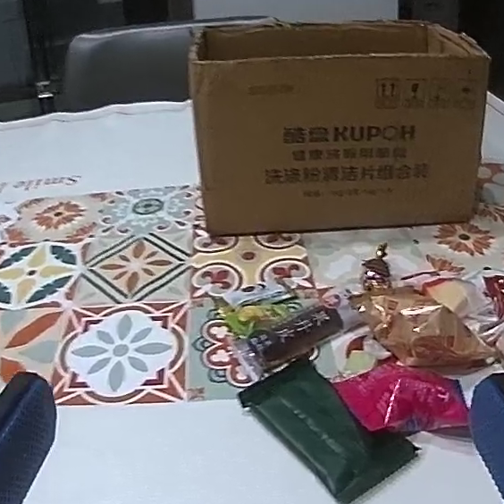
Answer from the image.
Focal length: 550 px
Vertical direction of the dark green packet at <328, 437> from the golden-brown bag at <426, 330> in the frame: down
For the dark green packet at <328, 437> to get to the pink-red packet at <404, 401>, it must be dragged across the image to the right.
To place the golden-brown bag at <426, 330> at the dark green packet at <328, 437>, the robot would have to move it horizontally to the left in the image.
